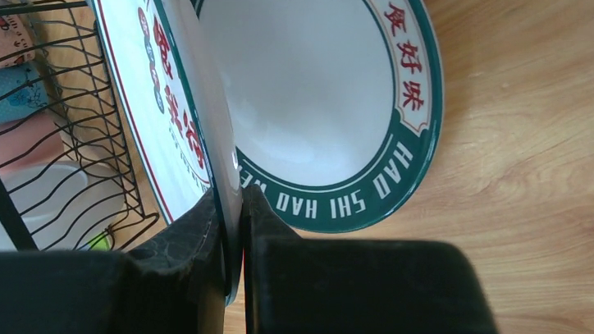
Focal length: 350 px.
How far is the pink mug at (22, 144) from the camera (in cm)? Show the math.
Physical size ≈ 6.6 cm
Endpoints: (16, 121), (28, 165)
Size in pixels = √((28 - 16)² + (165 - 121)²) = 46 px
Distance from the camera = focal length × physical size / size in pixels = 350 × 6.6 / 46 = 50.2 cm
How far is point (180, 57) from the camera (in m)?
0.093
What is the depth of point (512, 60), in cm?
14.2
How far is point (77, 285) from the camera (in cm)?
3.2
